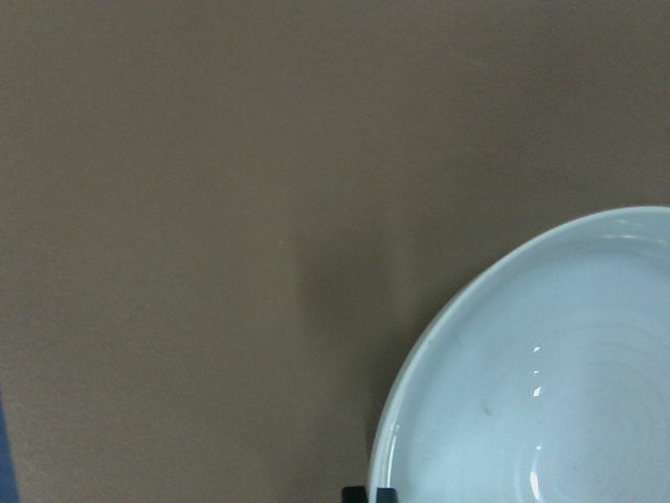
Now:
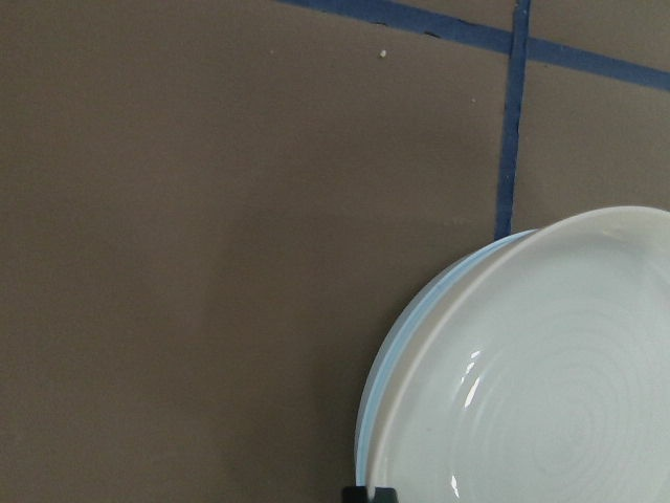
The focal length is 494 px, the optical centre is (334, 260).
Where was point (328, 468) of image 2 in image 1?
out of view
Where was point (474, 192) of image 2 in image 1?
out of view
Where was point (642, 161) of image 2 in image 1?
out of view
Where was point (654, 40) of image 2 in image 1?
out of view
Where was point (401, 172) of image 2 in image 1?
out of view
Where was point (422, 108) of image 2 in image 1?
out of view
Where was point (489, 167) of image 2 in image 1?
out of view
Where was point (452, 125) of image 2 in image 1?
out of view
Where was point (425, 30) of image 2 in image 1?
out of view
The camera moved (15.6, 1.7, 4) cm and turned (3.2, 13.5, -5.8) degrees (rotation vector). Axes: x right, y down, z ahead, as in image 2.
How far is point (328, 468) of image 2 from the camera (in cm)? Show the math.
Match in image 1: out of view, so can't triangulate
Estimated depth: about 21.3 cm
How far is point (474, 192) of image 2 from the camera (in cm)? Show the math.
Match in image 1: out of view, so can't triangulate
Estimated depth: about 22.7 cm
